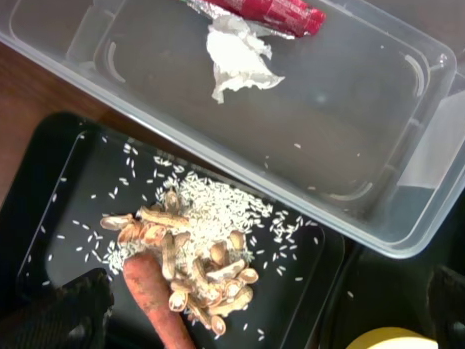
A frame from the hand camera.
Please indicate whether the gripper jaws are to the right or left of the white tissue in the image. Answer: Right.
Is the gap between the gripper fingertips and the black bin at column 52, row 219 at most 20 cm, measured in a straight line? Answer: No.
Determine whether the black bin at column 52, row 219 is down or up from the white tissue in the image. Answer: Down.
